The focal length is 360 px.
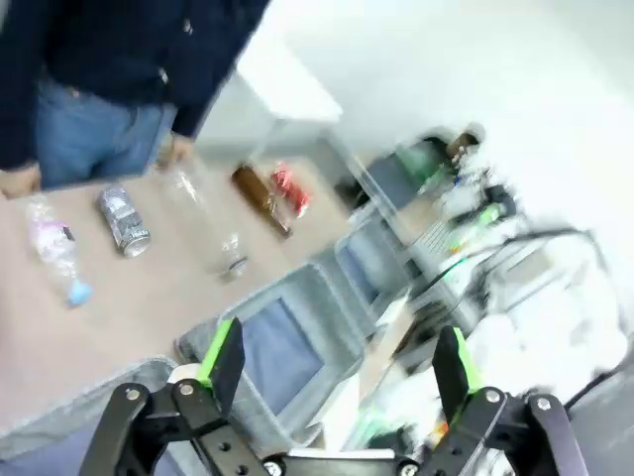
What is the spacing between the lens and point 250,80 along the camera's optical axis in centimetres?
122.1

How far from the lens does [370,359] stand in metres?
0.796

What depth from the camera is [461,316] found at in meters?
1.875

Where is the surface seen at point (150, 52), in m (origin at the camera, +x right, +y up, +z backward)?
(-0.254, 0.291, -0.454)

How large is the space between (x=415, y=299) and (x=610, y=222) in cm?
209.5

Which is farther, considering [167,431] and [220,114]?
[220,114]

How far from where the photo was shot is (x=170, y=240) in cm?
59.4

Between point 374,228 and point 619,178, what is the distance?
281.3 centimetres

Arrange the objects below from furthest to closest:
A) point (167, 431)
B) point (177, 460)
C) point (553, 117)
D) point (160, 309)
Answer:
point (553, 117), point (160, 309), point (177, 460), point (167, 431)

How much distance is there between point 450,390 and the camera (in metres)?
0.114

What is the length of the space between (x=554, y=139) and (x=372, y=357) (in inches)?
109.85

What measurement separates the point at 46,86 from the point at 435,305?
205.5 cm

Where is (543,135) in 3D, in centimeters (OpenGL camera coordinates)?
(192.7, 91.8, -254.9)

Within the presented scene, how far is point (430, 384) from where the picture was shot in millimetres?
878

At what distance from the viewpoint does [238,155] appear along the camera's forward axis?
2.481 m

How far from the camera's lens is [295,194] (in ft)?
2.940

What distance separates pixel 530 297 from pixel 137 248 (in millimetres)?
1885

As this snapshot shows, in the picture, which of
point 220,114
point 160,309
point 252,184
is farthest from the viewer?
point 220,114

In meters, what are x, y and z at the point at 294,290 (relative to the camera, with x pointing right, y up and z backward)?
(-0.043, -0.089, -0.681)

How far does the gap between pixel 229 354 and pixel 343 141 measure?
3534 mm

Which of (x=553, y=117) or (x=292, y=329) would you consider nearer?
(x=292, y=329)

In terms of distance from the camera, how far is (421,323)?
214.2 cm

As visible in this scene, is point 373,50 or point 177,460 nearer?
point 177,460
